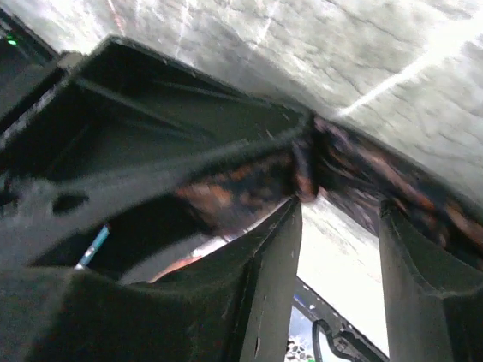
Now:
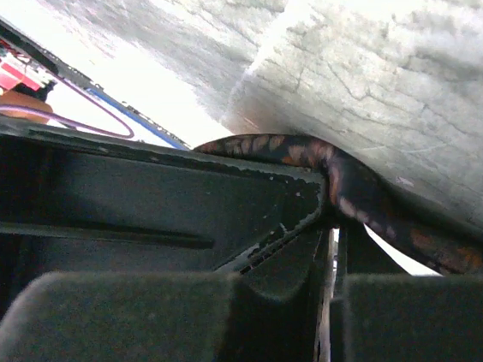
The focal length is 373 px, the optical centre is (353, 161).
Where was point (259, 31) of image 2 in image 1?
[371, 84]
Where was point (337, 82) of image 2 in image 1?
[418, 123]
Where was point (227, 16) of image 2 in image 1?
[349, 73]
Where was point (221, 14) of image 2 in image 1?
[344, 71]
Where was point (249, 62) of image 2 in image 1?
[345, 106]
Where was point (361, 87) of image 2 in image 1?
[436, 128]
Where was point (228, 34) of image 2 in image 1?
[340, 85]
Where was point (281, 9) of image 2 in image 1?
[399, 72]
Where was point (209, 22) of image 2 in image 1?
[328, 75]
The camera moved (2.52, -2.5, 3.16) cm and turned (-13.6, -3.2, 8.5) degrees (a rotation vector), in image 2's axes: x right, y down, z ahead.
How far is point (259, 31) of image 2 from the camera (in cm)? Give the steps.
In image 1: (371, 84)
Lens distortion: small
Without the rotation = (371, 84) rotated by (13.6, 3.2, -8.5) degrees = (375, -19)
Disparity in x = 375 - 259 = 116 px
Pixels from centre = 375 - 353 = 22 px
Depth = (focal length × move right - pixels from centre × move ahead) / disparity = (373 × 2.52 - 22 × 3.16) / 116 = (939.96 - 69.52) / 116 = 870.44 / 116 = 7.5 cm
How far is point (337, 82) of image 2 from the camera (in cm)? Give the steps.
In image 1: (418, 123)
Lens distortion: small
Without the rotation = (418, 123) rotated by (13.6, 3.2, -8.5) degrees = (430, 17)
Disparity in x = 430 - 337 = 93 px
Pixels from centre = 430 - 353 = 77 px
Depth = (focal length × move right - pixels from centre × move ahead) / disparity = (373 × 2.52 - 77 × 3.16) / 93 = (939.96 - 243.32) / 93 = 696.64 / 93 = 7.5 cm
